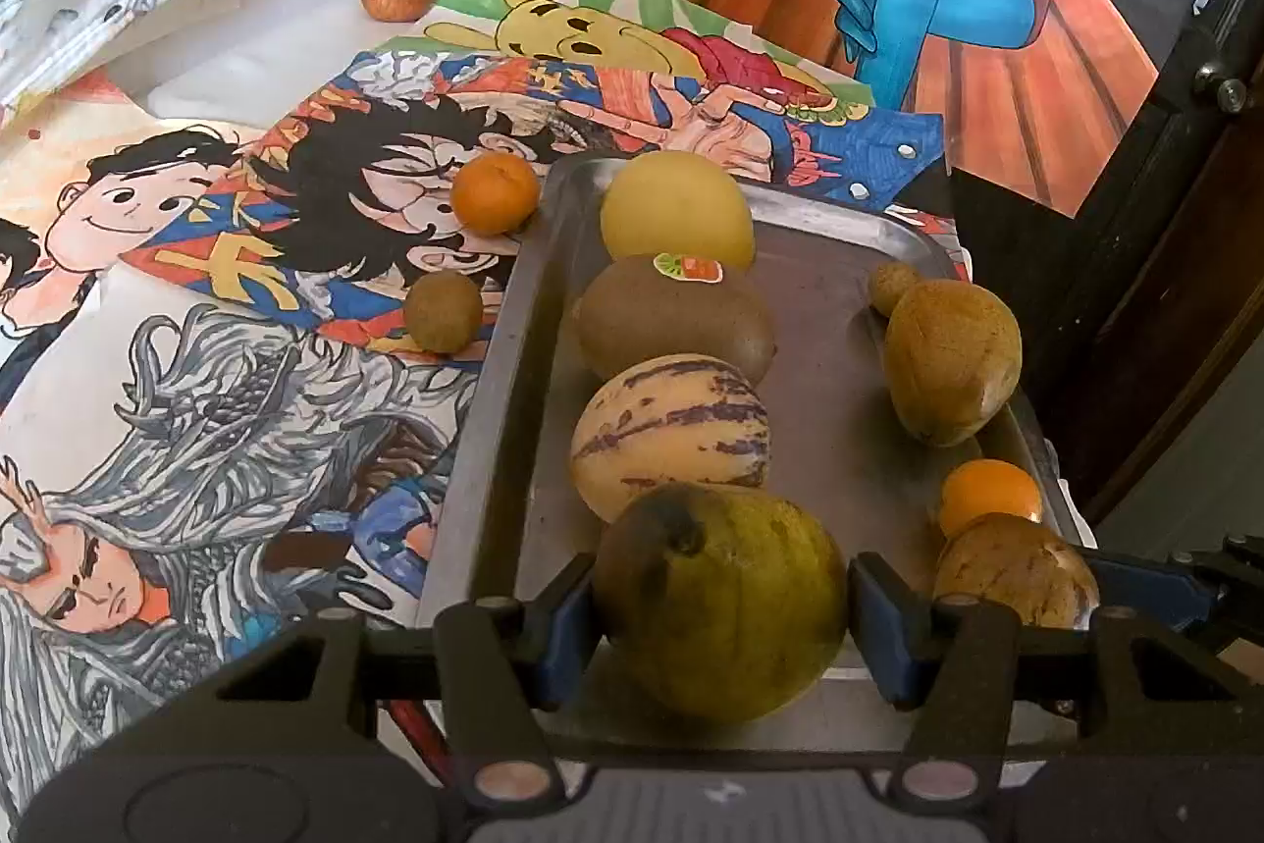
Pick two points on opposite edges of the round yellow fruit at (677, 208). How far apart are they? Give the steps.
Real size ≈ 5.9 cm
Opposite edges: (601, 202), (751, 214)
Size in the image = √((751 − 601)² + (214 − 202)²) = 150 px
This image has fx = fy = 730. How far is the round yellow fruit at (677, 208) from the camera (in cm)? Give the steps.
Depth = focal length × real size / size in the image = 730 × 5.9 / 150 = 28.7 cm
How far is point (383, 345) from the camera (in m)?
0.220
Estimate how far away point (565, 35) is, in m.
0.506
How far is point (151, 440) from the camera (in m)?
0.158
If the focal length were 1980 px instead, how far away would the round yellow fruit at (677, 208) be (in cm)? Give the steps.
Depth = focal length × real size / size in the image = 1980 × 5.9 / 150 = 77.9 cm
